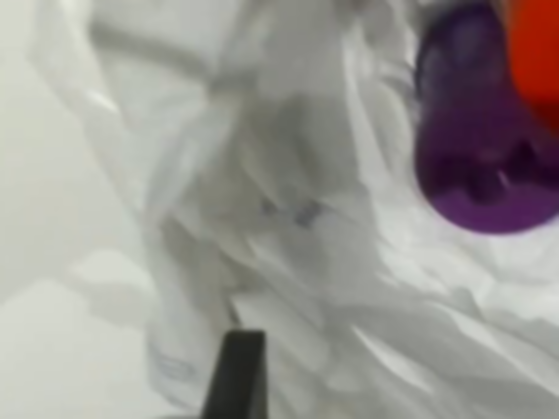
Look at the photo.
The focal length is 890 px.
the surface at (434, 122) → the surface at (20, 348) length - 232 mm.
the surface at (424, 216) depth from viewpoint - 302 mm.
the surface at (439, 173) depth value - 228 mm.
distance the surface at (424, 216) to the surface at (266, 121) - 65 mm.
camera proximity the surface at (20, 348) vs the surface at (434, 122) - The surface at (434, 122).
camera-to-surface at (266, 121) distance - 282 mm.
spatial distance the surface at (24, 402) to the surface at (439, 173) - 255 mm.
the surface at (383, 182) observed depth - 298 mm.
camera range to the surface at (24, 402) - 407 mm.
